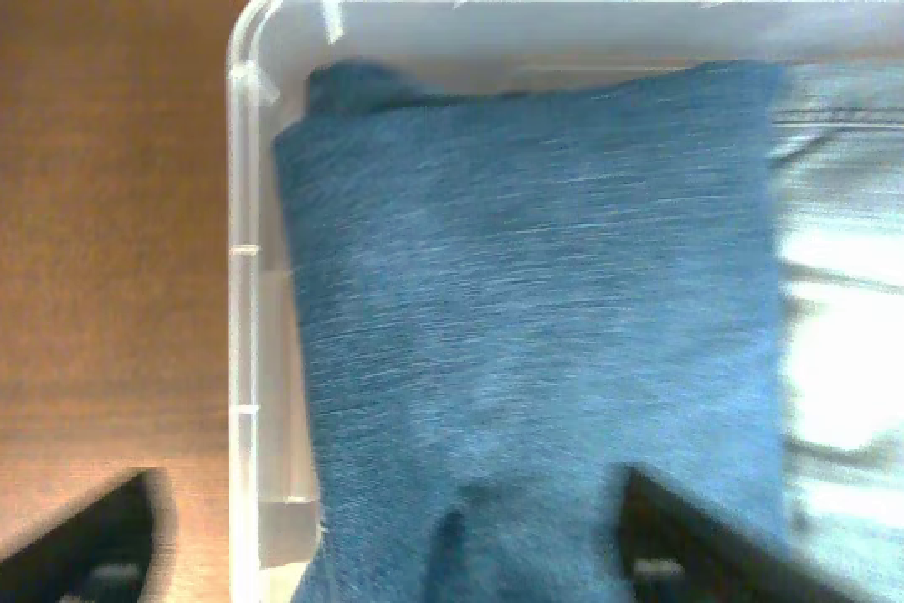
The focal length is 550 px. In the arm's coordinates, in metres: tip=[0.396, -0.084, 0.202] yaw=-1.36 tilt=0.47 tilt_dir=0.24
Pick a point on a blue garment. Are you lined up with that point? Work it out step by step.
Blue garment: at (529, 231)
Going straight down, the gripper lands at: (391, 411)
Error right in the image ~ 0.047 m
Error up in the image ~ 0.061 m
Image right, in the arm's axes = (cos(yaw), sin(yaw)) = (cos(-1.36), sin(-1.36)) = (0.209, -0.978)
Image up, in the arm's axes = (-sin(yaw), cos(yaw)) = (0.978, 0.209)
Move = error right * image right + error up * image up = 0.047 * (0.209, -0.978) + 0.061 * (0.978, 0.209) = (0.069, -0.033) m
Goal = tip + move = (0.396, -0.084) + (0.069, -0.033) = (0.465, -0.117) m
Distance to move = sqrt(0.069**2 + (-0.033)**2) = 0.076 m
Lined up (within 0.02 m)? 0.076 >= 0.02, so no
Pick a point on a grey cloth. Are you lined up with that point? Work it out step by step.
Grey cloth: at (849, 111)
Going straight down, the gripper lands at: (391, 411)
Error right in the image ~ 0.169 m
Error up in the image ~ 0.110 m
Image right, in the arm's axes = (cos(yaw), sin(yaw)) = (cos(-1.36), sin(-1.36)) = (0.209, -0.978)
Image up, in the arm's axes = (-sin(yaw), cos(yaw)) = (0.978, 0.209)
Move = error right * image right + error up * image up = 0.169 * (0.209, -0.978) + 0.110 * (0.978, 0.209) = (0.143, -0.142) m
Goal = tip + move = (0.396, -0.084) + (0.143, -0.142) = (0.539, -0.226) m
Distance to move = sqrt(0.143**2 + (-0.142)**2) = 0.202 m
Lined up (within 0.02 m)? 0.202 >= 0.02, so no
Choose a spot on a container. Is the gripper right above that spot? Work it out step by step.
Container: at (481, 47)
Going straight down, the gripper lands at: (391, 411)
Error right in the image ~ 0.032 m
Error up in the image ~ 0.134 m
Image right, in the arm's axes = (cos(yaw), sin(yaw)) = (cos(-1.36), sin(-1.36)) = (0.209, -0.978)
Image up, in the arm's axes = (-sin(yaw), cos(yaw)) = (0.978, 0.209)
Move = error right * image right + error up * image up = 0.032 * (0.209, -0.978) + 0.134 * (0.978, 0.209) = (0.138, -0.003) m
Goal = tip + move = (0.396, -0.084) + (0.138, -0.003) = (0.534, -0.087) m
Distance to move = sqrt(0.138**2 + (-0.003)**2) = 0.138 m
Lined up (within 0.02 m)? 0.138 >= 0.02, so no
